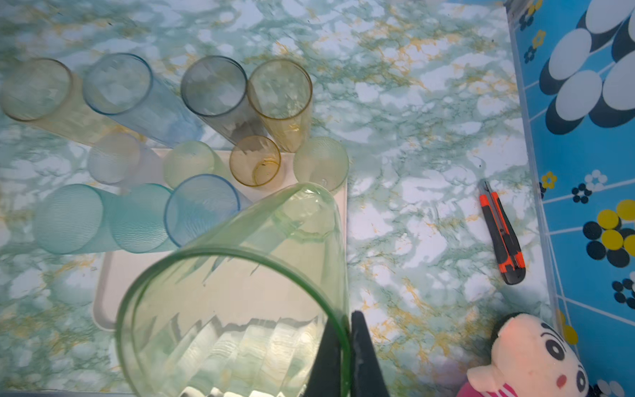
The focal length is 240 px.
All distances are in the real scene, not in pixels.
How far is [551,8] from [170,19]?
77.2 cm

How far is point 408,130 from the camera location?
43.4 cm

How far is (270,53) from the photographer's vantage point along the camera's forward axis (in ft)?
1.583

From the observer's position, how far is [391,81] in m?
0.455

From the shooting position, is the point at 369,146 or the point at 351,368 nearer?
the point at 351,368

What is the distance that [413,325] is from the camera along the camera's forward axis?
0.372 meters

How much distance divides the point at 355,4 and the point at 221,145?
1.295 feet

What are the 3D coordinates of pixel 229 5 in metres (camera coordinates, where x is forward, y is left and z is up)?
(0.509, 0.182, 0.381)

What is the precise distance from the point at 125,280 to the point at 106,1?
527 millimetres

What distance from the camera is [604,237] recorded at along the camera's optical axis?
0.330 metres

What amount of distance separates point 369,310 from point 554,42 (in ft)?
1.949

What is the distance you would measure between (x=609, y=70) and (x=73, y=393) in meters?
0.923

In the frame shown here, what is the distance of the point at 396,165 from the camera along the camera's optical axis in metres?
0.422

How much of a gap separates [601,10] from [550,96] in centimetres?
13.6

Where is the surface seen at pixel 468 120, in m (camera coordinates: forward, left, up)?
(0.430, -0.293, 0.143)

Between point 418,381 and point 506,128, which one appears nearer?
point 418,381

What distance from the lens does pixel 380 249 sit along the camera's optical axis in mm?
397

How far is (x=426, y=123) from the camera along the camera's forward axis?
434mm

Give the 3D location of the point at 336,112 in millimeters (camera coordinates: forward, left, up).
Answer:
(449, -40, 154)

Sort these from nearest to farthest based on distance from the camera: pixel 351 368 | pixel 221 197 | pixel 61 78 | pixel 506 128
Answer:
1. pixel 351 368
2. pixel 221 197
3. pixel 61 78
4. pixel 506 128

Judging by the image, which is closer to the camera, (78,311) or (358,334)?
(358,334)

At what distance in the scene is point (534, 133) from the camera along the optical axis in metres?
0.458

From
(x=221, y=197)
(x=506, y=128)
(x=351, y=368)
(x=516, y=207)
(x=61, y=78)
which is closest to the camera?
(x=351, y=368)
